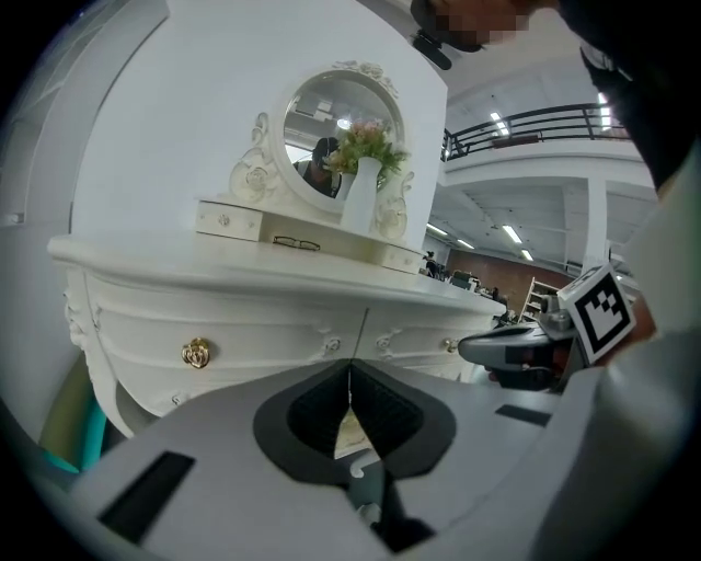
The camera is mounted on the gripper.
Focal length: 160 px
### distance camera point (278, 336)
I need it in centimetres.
17.9cm

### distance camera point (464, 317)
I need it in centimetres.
30.2cm

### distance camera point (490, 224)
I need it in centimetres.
337.1cm

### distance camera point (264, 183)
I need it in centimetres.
44.6cm

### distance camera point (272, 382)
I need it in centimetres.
7.4cm

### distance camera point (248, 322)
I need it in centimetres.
16.0cm

